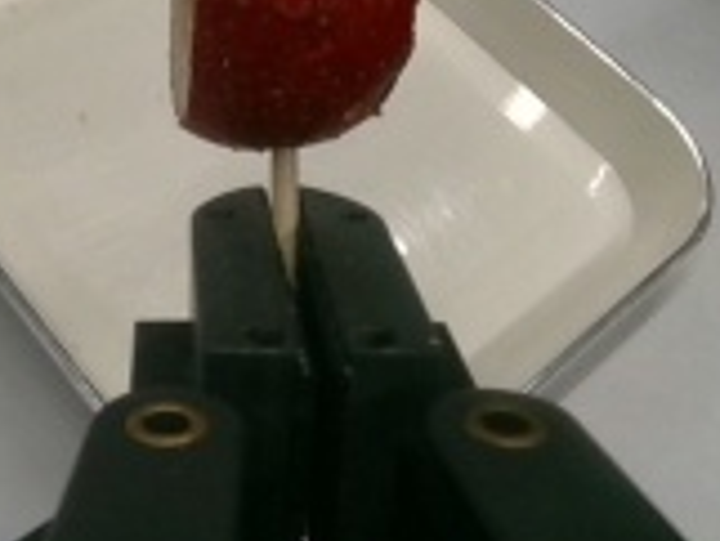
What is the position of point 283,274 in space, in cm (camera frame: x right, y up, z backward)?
(-0.7, 0.0, -9.1)

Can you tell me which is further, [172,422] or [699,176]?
[699,176]

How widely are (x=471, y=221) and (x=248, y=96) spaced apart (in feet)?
0.455

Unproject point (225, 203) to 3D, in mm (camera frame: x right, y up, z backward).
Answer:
(-15, 7, -107)

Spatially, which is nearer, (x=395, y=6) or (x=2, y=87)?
(x=395, y=6)

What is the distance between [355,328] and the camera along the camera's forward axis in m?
0.081

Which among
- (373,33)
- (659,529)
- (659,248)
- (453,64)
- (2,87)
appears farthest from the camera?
(453,64)

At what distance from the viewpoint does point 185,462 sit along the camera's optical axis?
2.62 inches

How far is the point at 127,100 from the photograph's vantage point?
207 mm

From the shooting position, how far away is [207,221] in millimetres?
101

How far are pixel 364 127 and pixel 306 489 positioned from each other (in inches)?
5.88

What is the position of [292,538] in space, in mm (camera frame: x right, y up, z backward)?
(-6, -22, -83)

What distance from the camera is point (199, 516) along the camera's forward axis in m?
0.062

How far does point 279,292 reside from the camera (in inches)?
3.46

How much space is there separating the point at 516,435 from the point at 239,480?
22mm

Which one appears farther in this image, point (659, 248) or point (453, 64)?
point (453, 64)

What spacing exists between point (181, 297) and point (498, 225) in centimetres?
7.5

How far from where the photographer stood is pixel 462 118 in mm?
237

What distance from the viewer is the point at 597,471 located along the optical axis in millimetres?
70

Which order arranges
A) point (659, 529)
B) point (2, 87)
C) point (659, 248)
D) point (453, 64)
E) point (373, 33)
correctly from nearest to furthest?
1. point (659, 529)
2. point (373, 33)
3. point (2, 87)
4. point (659, 248)
5. point (453, 64)

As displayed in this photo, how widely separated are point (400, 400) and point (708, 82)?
0.740 ft

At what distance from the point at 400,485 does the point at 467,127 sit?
165 millimetres

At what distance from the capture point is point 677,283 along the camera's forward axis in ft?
0.765
